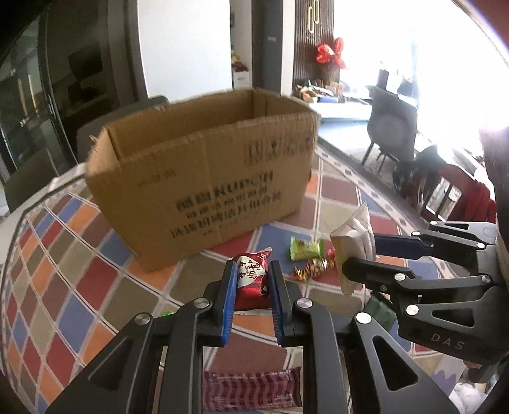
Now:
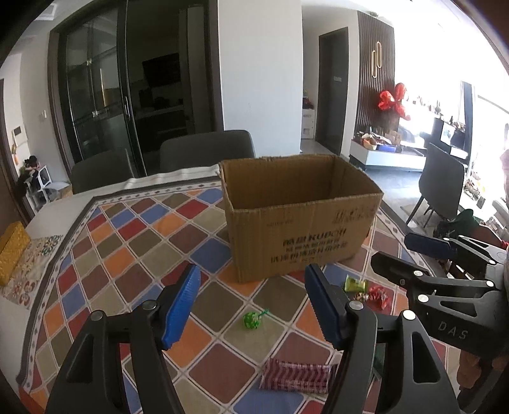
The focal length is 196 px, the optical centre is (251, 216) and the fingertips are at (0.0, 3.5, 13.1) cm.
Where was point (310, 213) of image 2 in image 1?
[200, 153]
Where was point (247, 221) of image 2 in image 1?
[107, 185]
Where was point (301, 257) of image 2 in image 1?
[217, 224]
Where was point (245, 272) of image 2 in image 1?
[144, 256]
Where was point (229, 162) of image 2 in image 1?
[115, 123]
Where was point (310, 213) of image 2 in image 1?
[200, 154]
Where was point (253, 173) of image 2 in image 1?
[146, 132]
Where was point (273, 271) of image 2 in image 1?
[183, 249]
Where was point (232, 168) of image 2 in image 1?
[119, 131]
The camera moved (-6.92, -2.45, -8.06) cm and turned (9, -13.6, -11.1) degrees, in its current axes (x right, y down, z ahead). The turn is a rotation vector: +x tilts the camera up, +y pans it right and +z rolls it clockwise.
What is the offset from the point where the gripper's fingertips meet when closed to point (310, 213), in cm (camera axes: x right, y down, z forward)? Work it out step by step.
Same point in image 1: (200, 153)
Lens distortion: too large to triangulate
Depth ≈ 23.4 cm
Right of the camera ≈ 7.3 cm
Down from the camera ≈ -0.4 cm
From the fingertips = (right, down, depth) - fingertips = (7.3, -0.4, 23.4) - (0.0, 3.5, 13.1) = (7.3, -3.9, 10.3) cm
Between the fingers? no
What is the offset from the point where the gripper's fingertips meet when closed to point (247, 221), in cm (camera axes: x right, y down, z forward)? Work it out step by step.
Same point in image 1: (107, 185)
Lens distortion: too large to triangulate
Depth ≈ 22.5 cm
Right of the camera = (x - centre x) · depth / focal length = (247 - 251) · 22.5 / 196 = -0.5 cm
Down from the camera = (y - centre y) · depth / focal length = (221 - 216) · 22.5 / 196 = 0.6 cm
From the fingertips = (right, down, depth) - fingertips = (-0.5, 0.6, 22.5) - (0.0, 3.5, 13.1) = (-0.5, -2.9, 9.4) cm
Between the fingers? no
